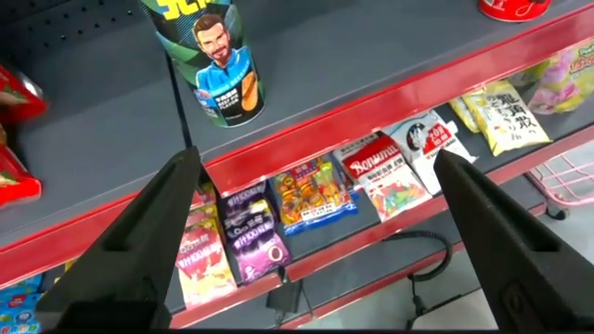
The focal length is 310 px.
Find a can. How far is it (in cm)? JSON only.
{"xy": [197, 24], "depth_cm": 21.2}
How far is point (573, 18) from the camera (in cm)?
31.1
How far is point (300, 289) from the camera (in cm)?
96.8
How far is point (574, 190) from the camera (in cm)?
103.7
